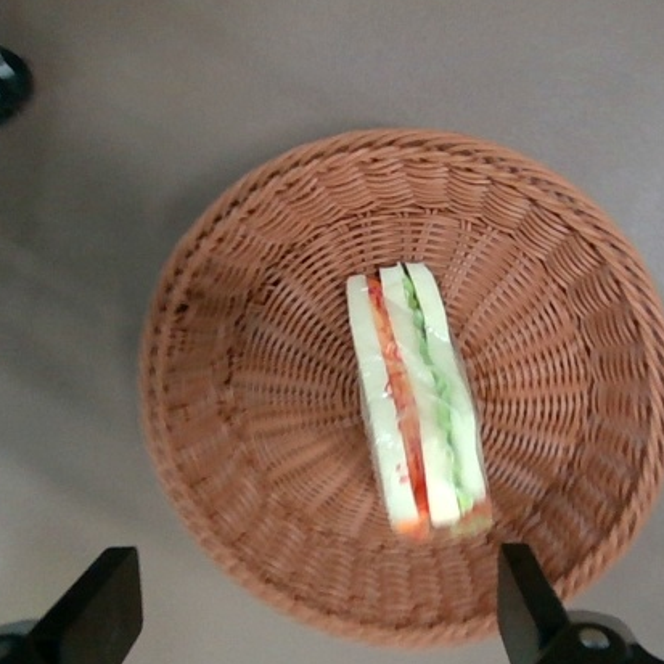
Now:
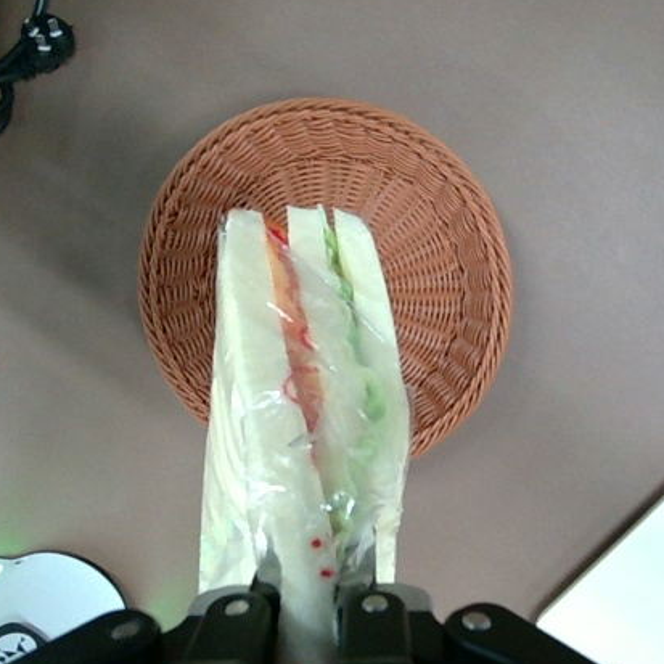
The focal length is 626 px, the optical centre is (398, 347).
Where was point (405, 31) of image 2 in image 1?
[491, 24]
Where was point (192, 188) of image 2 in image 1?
[204, 271]
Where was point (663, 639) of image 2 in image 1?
out of view
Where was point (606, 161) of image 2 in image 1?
out of view
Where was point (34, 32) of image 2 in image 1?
out of view
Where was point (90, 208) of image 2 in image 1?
[71, 300]
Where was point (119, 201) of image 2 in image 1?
[109, 289]
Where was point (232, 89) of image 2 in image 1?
[250, 126]
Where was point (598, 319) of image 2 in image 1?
out of view
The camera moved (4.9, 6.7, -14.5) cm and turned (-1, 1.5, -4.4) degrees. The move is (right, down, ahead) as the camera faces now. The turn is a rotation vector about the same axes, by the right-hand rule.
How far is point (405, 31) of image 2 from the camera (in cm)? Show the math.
In image 1: (491, 24)
Lens distortion: small
Without the rotation = (491, 24) rotated by (1, -1.5, 4.4) degrees = (500, 19)
Disparity in x = 500 − 405 = 95 px
Pixels from centre = 500 − 398 = 102 px
Depth = (focal length × move right − pixels from centre × move ahead) / disparity = (626 × 4.9 − 102 × (-14.5)) / 95 = (3067.4 − (-1479)) / 95 = 4546.4 / 95 = 47.9 cm
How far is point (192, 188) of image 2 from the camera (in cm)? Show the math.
In image 1: (204, 271)
Lens distortion: small
Without the rotation = (204, 271) rotated by (1, -1.5, 4.4) degrees = (192, 244)
Disparity in y = 244 − 188 = 56 px
Pixels from centre = 244 − 347 = -103 px
Depth = (focal length × move down − pixels from centre × move ahead) / disparity = (626 × 6.7 − (-103) × (-14.5)) / 56 = (4194.2 − 1493.5) / 56 = 2700.7 / 56 = 48.2 cm
